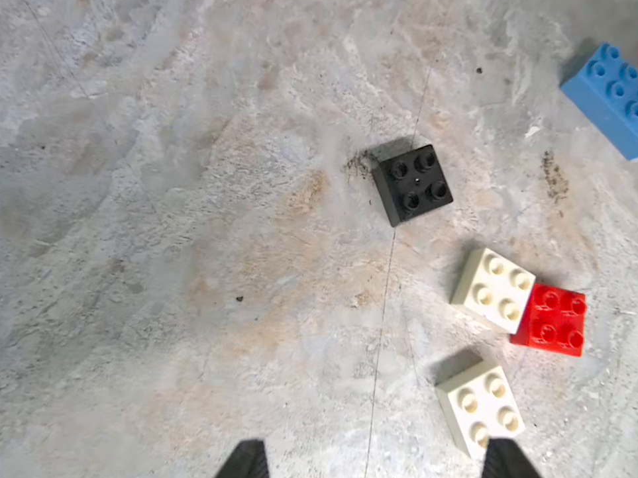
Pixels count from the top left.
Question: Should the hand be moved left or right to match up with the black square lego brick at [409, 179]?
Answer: right

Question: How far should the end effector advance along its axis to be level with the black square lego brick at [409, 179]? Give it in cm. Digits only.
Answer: 15.4

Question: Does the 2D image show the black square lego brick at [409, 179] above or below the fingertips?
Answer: above

